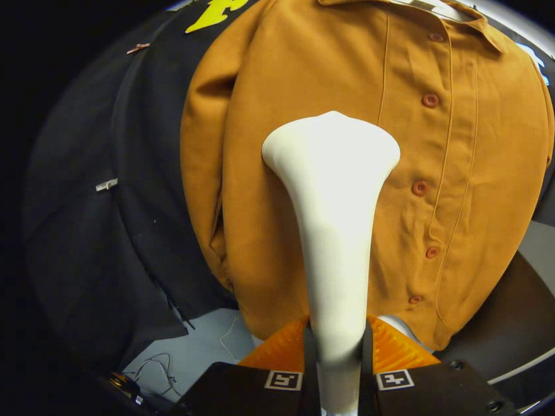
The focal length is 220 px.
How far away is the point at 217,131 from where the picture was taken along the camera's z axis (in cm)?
18.4

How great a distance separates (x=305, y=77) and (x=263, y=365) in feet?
0.678

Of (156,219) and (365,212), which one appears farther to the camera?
(156,219)

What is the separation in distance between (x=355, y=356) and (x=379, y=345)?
0.020m

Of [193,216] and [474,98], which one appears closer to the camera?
[474,98]

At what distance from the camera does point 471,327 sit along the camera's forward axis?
0.597 ft

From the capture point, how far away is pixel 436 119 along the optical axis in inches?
5.04

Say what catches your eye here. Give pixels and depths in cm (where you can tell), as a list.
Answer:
- white plastic garment steamer [333, 211]: 10.5 cm
- black cloth wall [109, 244]
- mustard-orange button-up shirt [282, 111]: 15.3 cm

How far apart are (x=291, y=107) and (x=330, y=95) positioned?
3.0cm

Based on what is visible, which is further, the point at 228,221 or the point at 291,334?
the point at 228,221

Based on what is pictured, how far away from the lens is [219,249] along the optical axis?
262mm

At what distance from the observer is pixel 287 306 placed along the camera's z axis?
22.0cm

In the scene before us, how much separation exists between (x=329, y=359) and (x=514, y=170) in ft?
0.854

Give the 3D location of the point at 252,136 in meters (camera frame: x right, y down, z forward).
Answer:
(-0.023, -0.065, 0.166)

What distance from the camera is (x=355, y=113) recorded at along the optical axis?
14.1cm

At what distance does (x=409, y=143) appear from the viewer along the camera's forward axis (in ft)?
0.464

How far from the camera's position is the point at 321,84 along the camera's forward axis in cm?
13.8

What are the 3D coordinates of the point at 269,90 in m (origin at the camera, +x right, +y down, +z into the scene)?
(-0.014, -0.106, 0.150)
